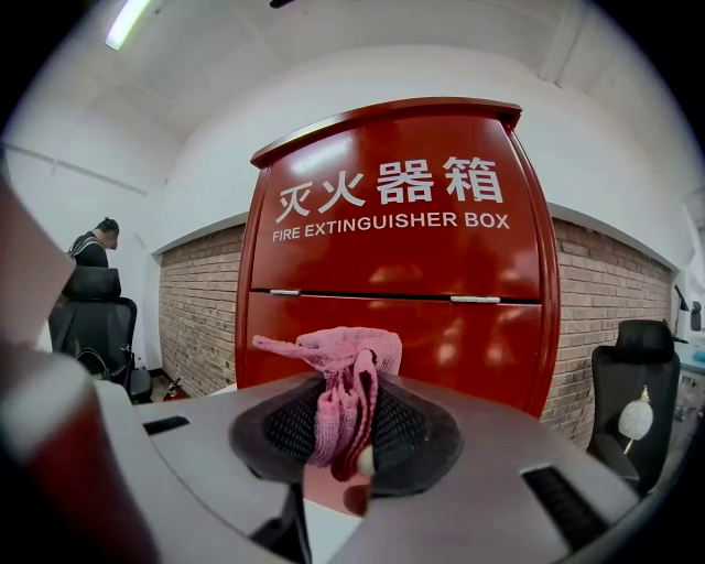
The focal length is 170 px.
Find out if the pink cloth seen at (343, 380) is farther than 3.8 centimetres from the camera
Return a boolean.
True
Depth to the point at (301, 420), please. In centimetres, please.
7.0 centimetres
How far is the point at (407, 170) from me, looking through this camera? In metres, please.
0.122 metres
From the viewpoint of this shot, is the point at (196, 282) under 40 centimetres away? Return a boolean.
False
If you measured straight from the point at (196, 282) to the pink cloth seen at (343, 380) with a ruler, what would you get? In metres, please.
1.441 metres
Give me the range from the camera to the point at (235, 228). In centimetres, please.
87.7 centimetres
